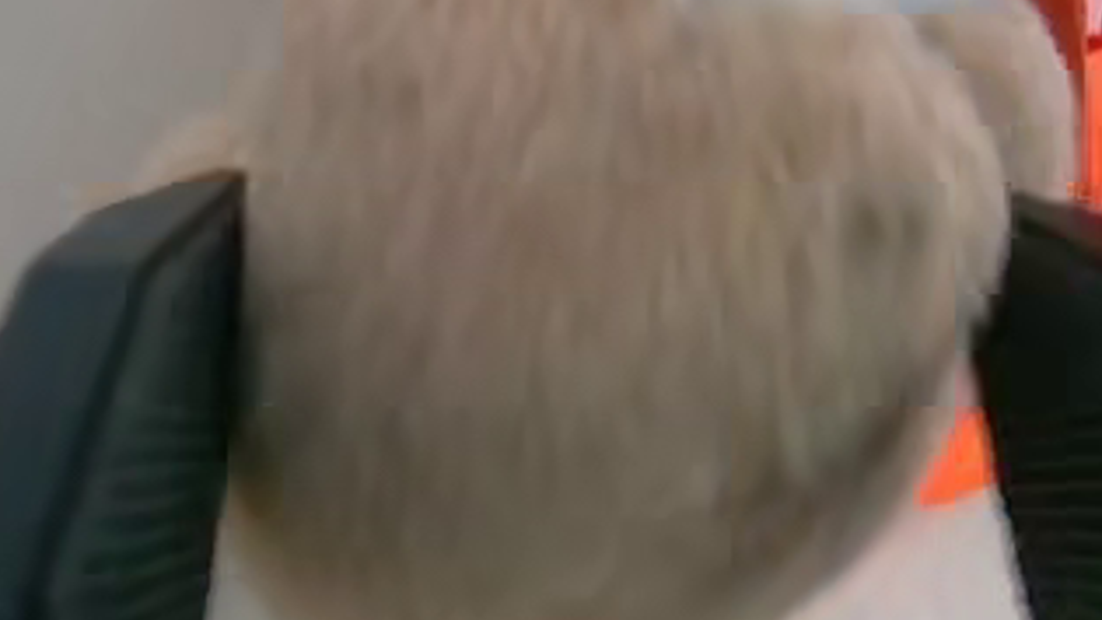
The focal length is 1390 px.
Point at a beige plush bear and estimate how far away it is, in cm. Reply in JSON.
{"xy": [613, 302], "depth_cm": 8.1}
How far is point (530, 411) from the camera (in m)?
0.081
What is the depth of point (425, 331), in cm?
8.4
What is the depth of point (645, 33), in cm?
8.5
